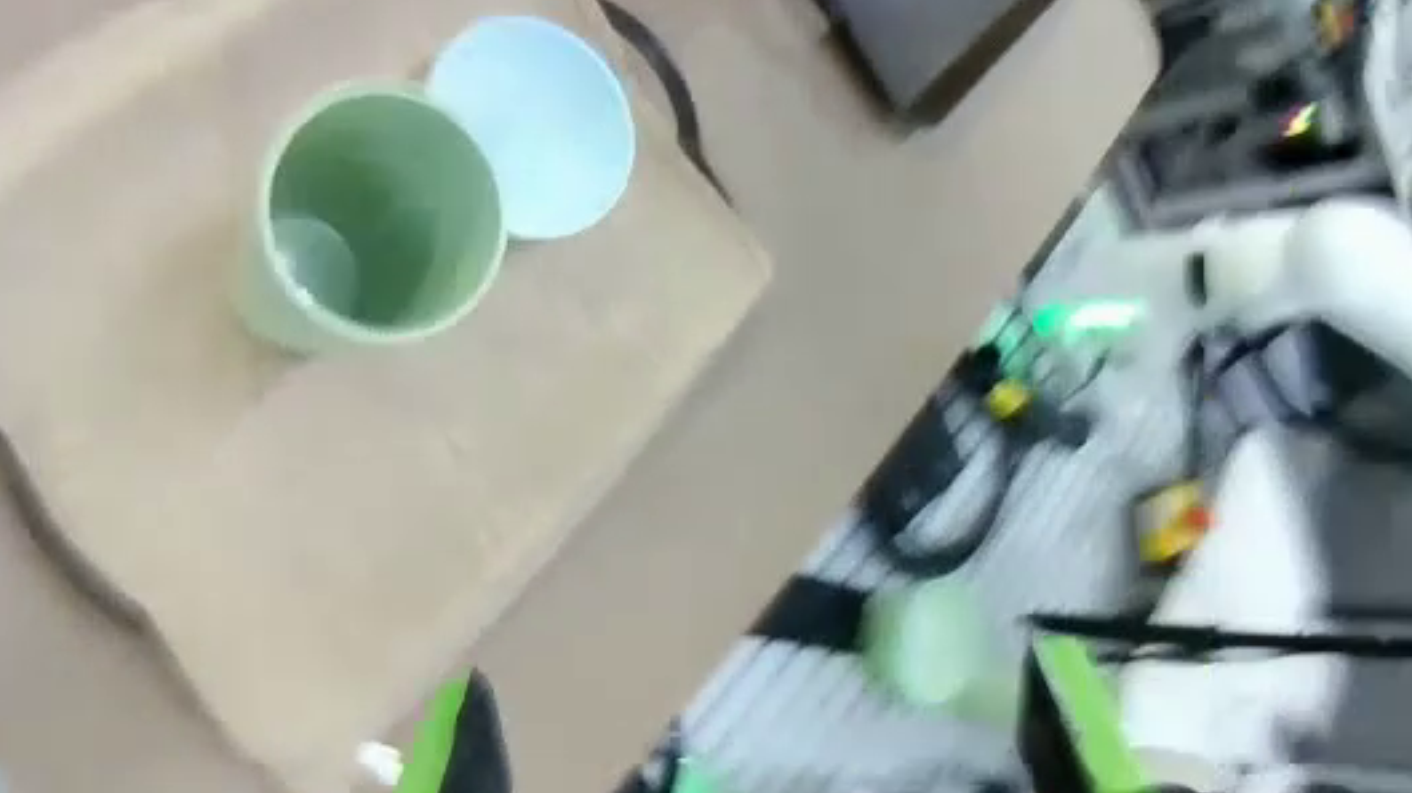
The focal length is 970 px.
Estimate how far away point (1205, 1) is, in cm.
202.8
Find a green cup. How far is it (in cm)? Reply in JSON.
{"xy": [375, 230], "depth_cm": 42.0}
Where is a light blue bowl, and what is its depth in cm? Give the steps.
Location: (535, 94)
Endpoints: (484, 20), (599, 219)
Apparent size = sqrt((599 - 484)**2 + (219 - 20)**2) = 230 px
Real size ~ 11.7 cm
Depth = focal length * real size / apparent size = 970 * 11.7 / 230 = 49.3 cm
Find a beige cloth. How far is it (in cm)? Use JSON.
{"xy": [321, 524], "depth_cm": 43.9}
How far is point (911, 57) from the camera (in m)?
0.718
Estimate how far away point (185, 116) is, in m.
0.410
